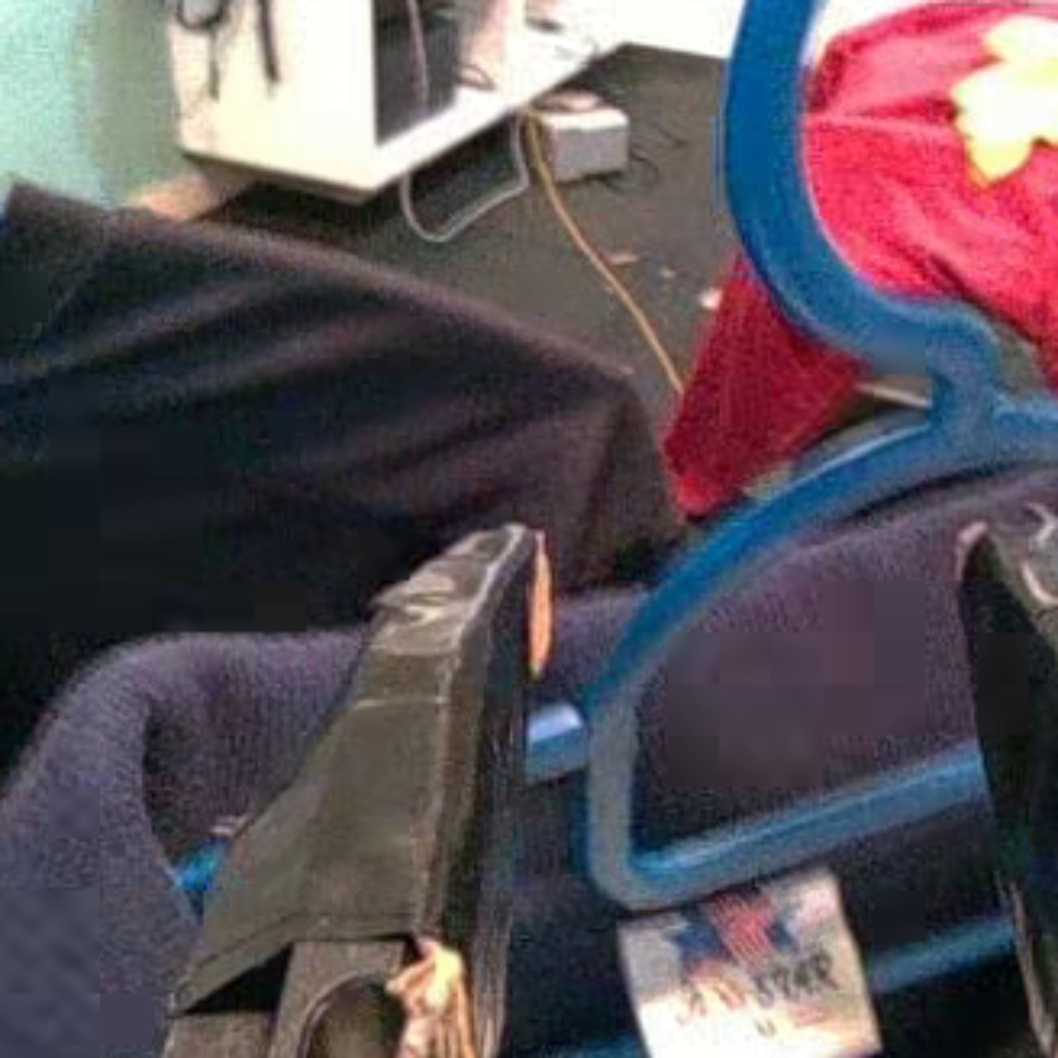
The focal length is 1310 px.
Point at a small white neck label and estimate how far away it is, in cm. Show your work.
Position in the image: (746, 995)
Edges: (637, 1024), (860, 960)
Apparent span = √((860 − 637)² + (1024 − 960)²) = 232 px
Real span ≈ 3.3 cm
Distance from the camera = focal length × real span / apparent span = 1310 × 3.3 / 232 = 18.6 cm
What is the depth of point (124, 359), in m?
0.23
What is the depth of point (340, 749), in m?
0.08
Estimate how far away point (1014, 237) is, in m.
1.11
